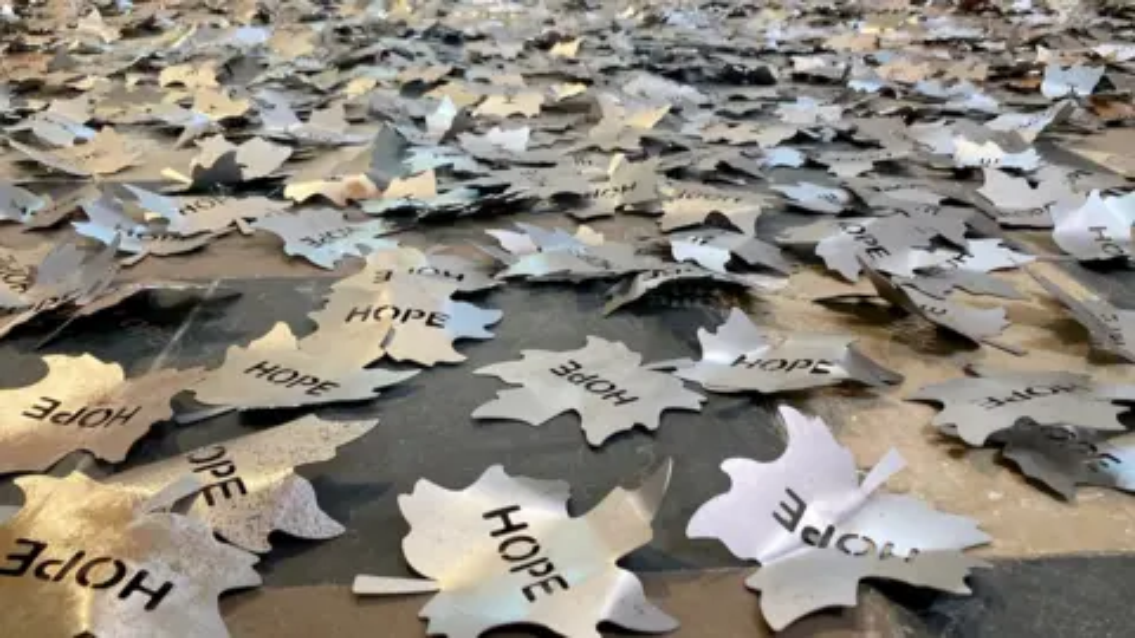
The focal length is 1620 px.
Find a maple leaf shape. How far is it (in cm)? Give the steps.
Location: (831, 525)
Opposite edges: (708, 502), (984, 563)
Span in the image = sqrt((984 - 708)^2 + (563 - 502)^2) = 283 px
Real span: about 13.5 cm
Distance = focal length * real span / span in the image = 1620 * 13.5 / 283 = 77.3 cm
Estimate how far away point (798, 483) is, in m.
0.794
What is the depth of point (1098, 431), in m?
0.853
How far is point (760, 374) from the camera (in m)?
0.929
